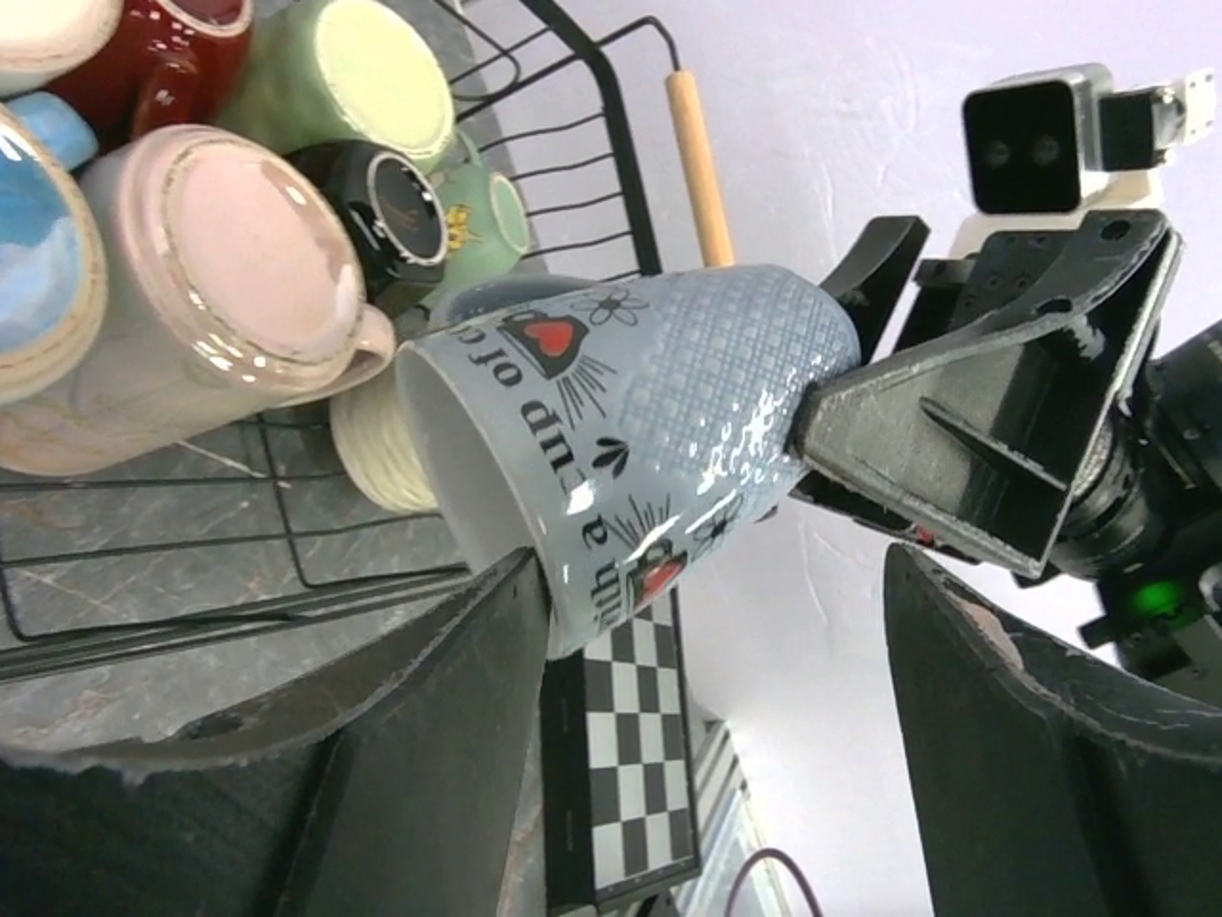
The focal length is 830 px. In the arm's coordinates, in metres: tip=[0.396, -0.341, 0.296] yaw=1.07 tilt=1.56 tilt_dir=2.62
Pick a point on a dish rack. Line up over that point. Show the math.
Dish rack: at (218, 543)
Spot straight below the gripper: (647, 580)
Error right in the image ~ 0.068 m (as if seen from straight overhead; perspective puts the point's pixel left of the landing spot)
Error up in the image ~ 0.119 m
Image right, in the arm's axes = (cos(yaw), sin(yaw)) = (cos(1.07), sin(1.07)) = (0.480, 0.877)
Image up, in the arm's axes = (-sin(yaw), cos(yaw)) = (-0.877, 0.480)
Move = error right * image right + error up * image up = 0.068 * (0.480, 0.877) + 0.119 * (-0.877, 0.480) = (-0.072, 0.117) m
Goal = tip + move = (0.396, -0.341) + (-0.072, 0.117) = (0.324, -0.224) m
Length of the move = sqrt((-0.072)**2 + 0.117**2) = 0.137 m
Lined up already (within 0.02 m)? 0.137 >= 0.02, so no
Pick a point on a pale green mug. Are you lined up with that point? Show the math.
Pale green mug: at (342, 81)
Spot straight below the gripper: (647, 580)
Error right in the image ~ -0.027 m
Error up in the image ~ 0.261 m
Image right, in the arm's axes = (cos(yaw), sin(yaw)) = (cos(1.07), sin(1.07)) = (0.480, 0.877)
Image up, in the arm's axes = (-sin(yaw), cos(yaw)) = (-0.877, 0.480)
Move = error right * image right + error up * image up = -0.027 * (0.480, 0.877) + 0.261 * (-0.877, 0.480) = (-0.242, 0.102) m
Goal = tip + move = (0.396, -0.341) + (-0.242, 0.102) = (0.154, -0.239) m
Length of the move = sqrt((-0.242)**2 + 0.102**2) = 0.263 m
Lined up (within 0.02 m)? 0.263 >= 0.02, so no
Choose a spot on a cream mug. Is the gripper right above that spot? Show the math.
Cream mug: at (241, 333)
Spot straight below the gripper: (647, 580)
Error right in the image ~ -0.026 m
Error up in the image ~ 0.098 m
Image right, in the arm's axes = (cos(yaw), sin(yaw)) = (cos(1.07), sin(1.07)) = (0.480, 0.877)
Image up, in the arm's axes = (-sin(yaw), cos(yaw)) = (-0.877, 0.480)
Move = error right * image right + error up * image up = -0.026 * (0.480, 0.877) + 0.098 * (-0.877, 0.480) = (-0.098, 0.024) m
Goal = tip + move = (0.396, -0.341) + (-0.098, 0.024) = (0.298, -0.317) m
Length of the move = sqrt((-0.098)**2 + 0.024**2) = 0.101 m
Lined up (within 0.02 m)? 0.101 >= 0.02, so no
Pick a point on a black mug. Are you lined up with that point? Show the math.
Black mug: at (375, 190)
Spot straight below the gripper: (647, 580)
Error right in the image ~ -0.005 m
Error up in the image ~ 0.200 m
Image right, in the arm's axes = (cos(yaw), sin(yaw)) = (cos(1.07), sin(1.07)) = (0.480, 0.877)
Image up, in the arm's axes = (-sin(yaw), cos(yaw)) = (-0.877, 0.480)
Move = error right * image right + error up * image up = -0.005 * (0.480, 0.877) + 0.200 * (-0.877, 0.480) = (-0.178, 0.092) m
Goal = tip + move = (0.396, -0.341) + (-0.178, 0.092) = (0.218, -0.249) m
Length of the move = sqrt((-0.178)**2 + 0.092**2) = 0.200 m
Lined up (within 0.02 m)? 0.200 >= 0.02, so no
